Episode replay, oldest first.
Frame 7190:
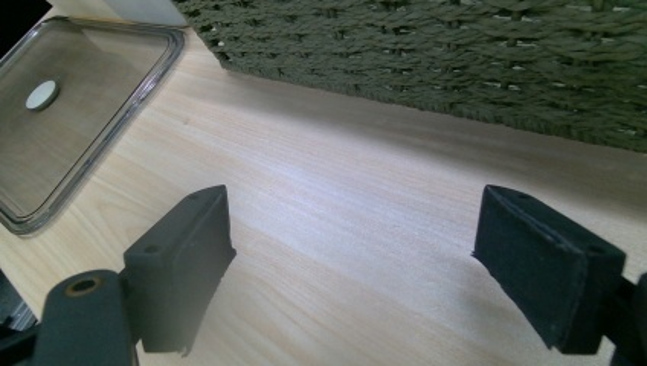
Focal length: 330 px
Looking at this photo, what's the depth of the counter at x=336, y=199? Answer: Somewhere near 6.4 inches.
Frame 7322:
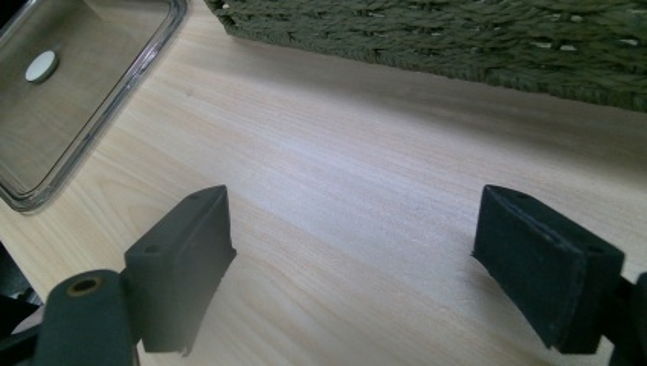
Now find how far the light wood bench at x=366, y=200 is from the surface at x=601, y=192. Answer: It's about 3.2 inches.
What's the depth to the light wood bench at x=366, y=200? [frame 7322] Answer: Close to 5.5 inches.
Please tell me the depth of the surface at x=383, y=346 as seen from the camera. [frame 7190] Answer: 5.0 inches or so.
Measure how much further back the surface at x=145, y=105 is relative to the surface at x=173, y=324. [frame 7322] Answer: Roughly 6.5 inches farther from the camera.
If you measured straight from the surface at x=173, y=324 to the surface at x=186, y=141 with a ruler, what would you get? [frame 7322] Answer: ~6.0 inches
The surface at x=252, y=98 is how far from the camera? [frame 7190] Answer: Roughly 8.6 inches from the viewpoint.
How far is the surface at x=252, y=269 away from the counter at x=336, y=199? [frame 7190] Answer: About 2.1 inches, straight-line.
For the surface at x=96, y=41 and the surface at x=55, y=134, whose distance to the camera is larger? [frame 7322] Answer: It would be the surface at x=96, y=41.
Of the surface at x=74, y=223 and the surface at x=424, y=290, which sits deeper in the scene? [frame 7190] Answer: The surface at x=74, y=223 is deeper.
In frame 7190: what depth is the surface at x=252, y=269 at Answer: It's 6.4 inches away.
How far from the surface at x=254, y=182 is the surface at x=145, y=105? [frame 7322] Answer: approx 4.8 inches
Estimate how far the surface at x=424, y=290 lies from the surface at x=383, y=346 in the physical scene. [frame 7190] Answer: They're about 1.1 inches apart.
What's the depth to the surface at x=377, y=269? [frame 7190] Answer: It's about 5.5 inches away.
